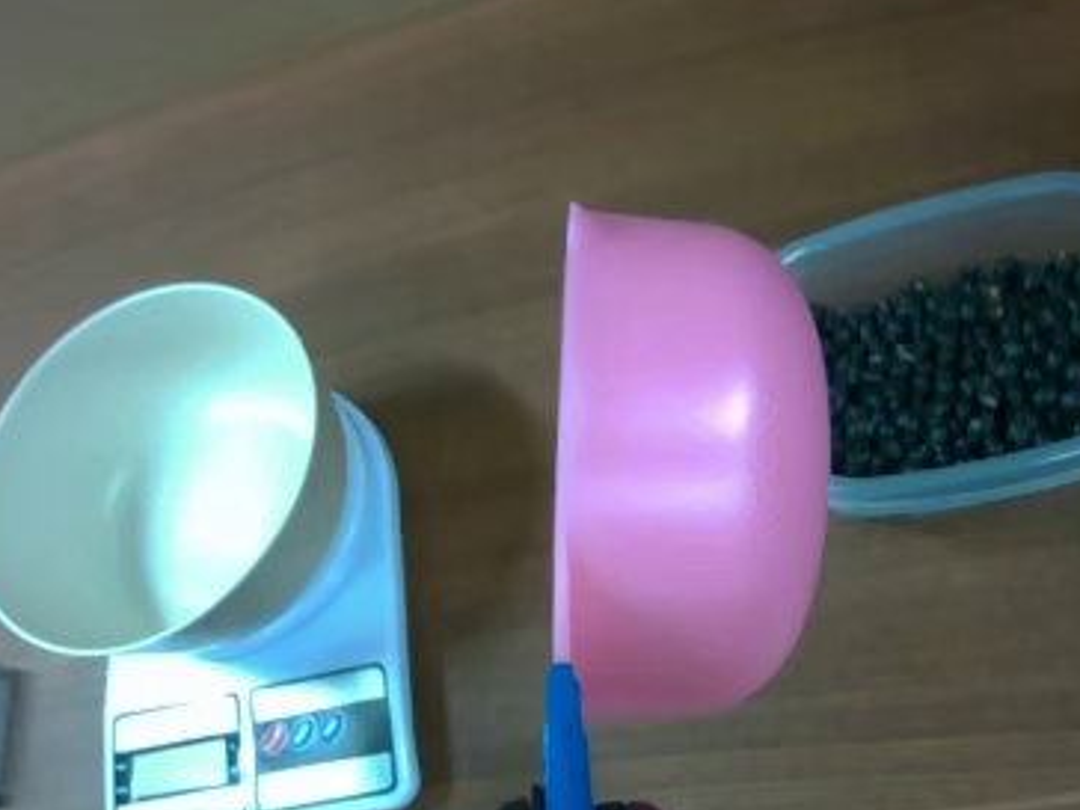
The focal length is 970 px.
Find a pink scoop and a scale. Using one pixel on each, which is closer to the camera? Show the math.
Pink scoop: at (692, 410), depth ≈ 11.1 cm
Scale: at (256, 725), depth ≈ 42.8 cm
Depths: 11.1 < 42.8
Answer: pink scoop
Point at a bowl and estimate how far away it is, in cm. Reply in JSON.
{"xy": [158, 485], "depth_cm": 46.7}
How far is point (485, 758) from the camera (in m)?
0.416
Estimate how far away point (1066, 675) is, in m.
0.366
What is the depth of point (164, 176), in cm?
61.3
